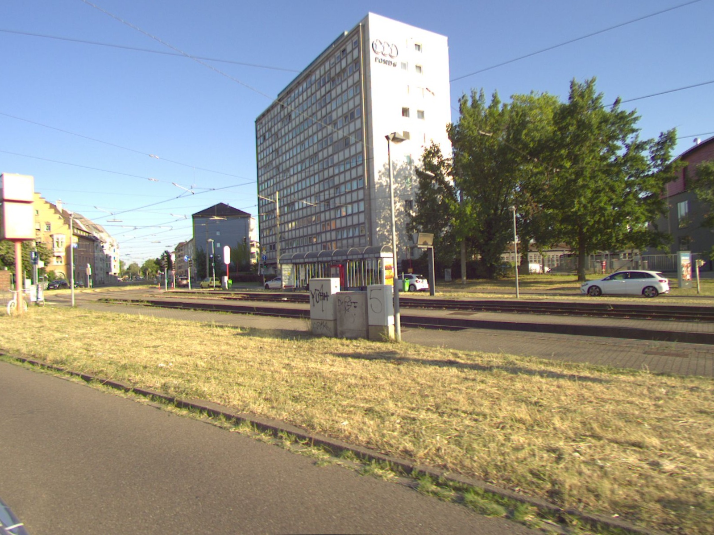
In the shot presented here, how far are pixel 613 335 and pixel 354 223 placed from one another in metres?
46.9

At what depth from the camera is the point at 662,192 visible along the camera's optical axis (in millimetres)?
33499

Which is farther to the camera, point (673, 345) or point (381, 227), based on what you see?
point (381, 227)

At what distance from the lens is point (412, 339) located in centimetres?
1045

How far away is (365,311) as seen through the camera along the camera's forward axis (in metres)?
10.0

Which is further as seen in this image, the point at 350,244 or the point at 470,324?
the point at 350,244

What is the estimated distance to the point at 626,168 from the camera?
32473mm

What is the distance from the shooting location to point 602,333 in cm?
1173

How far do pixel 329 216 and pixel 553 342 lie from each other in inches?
2156

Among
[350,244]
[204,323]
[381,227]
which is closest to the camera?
[204,323]

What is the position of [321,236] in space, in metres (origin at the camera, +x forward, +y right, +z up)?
(65.02, -5.30, 4.45)

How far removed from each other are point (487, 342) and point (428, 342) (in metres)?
1.24

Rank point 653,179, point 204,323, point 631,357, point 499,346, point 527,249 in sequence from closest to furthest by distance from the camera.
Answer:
1. point 631,357
2. point 499,346
3. point 204,323
4. point 653,179
5. point 527,249

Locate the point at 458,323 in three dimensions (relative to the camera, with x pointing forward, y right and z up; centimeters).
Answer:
(1414, 317, -172)

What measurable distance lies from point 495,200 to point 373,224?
16.9 meters

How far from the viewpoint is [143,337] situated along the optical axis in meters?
10.9

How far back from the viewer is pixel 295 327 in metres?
13.0

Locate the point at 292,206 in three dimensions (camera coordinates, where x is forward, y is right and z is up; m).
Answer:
(73.48, -10.69, 9.89)

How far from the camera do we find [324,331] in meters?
10.8

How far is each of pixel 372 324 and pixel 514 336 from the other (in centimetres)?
395

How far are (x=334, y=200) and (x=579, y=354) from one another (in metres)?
54.9

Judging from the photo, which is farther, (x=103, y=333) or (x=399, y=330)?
(x=103, y=333)

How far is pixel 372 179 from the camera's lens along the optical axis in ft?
179
